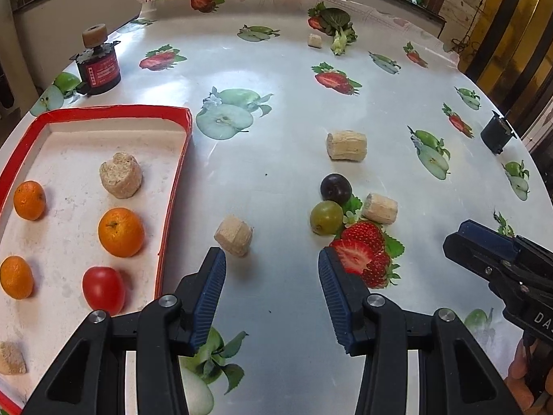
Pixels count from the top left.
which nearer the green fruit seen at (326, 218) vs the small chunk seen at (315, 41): The green fruit.
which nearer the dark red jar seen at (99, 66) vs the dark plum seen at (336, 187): The dark plum.
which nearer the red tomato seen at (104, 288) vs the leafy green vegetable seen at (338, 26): The red tomato.
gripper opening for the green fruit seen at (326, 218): 27 mm.
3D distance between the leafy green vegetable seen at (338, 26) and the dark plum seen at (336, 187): 426 mm.
